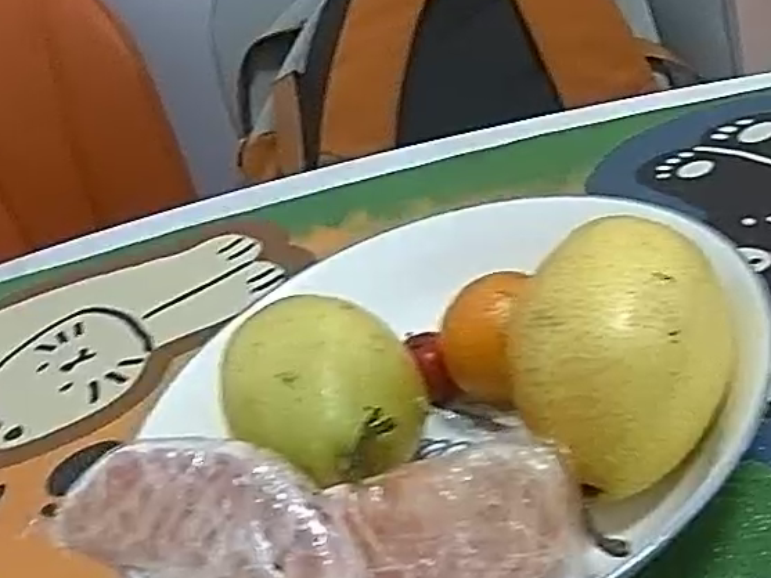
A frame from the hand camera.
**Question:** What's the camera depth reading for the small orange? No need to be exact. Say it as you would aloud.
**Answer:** Thirty-one centimetres.

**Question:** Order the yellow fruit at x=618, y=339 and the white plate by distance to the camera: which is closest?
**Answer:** The yellow fruit.

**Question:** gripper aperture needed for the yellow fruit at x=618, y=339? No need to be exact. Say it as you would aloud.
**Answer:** Seven centimetres.

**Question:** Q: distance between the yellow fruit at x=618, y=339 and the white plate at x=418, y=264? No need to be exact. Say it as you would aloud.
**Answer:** Thirteen centimetres.

